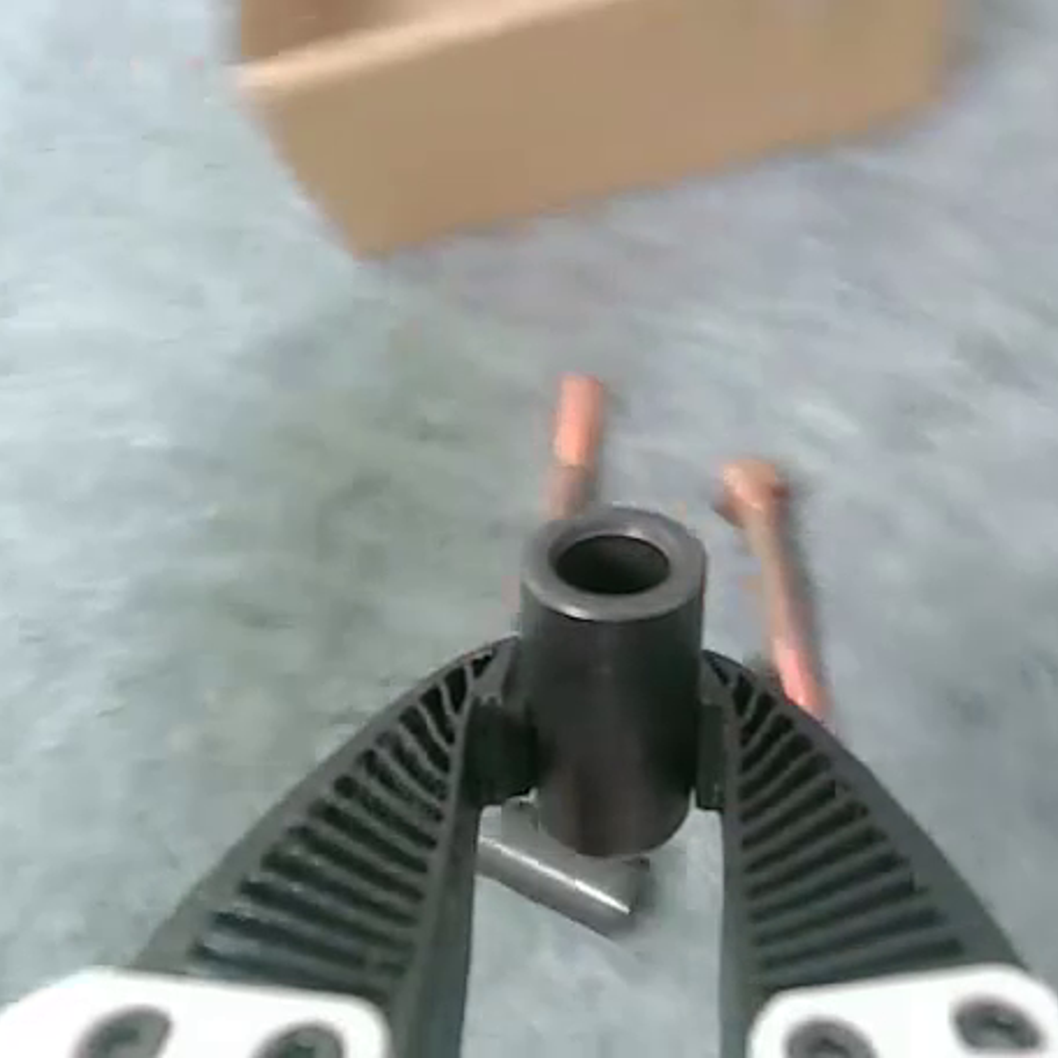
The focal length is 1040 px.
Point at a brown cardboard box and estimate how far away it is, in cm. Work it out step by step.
Pixel: (441, 89)
Edge pixels: (251, 98), (924, 98)
Size in pixels = 924 - 251 = 673 px
Real size ≈ 18.4 cm
Distance from the camera = focal length * real size / size in pixels = 1040 * 18.4 / 673 = 28.4 cm
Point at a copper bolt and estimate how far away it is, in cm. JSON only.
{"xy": [755, 490], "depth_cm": 25.3}
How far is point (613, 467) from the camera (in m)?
0.28
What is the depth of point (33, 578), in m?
0.29
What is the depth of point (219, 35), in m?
0.39
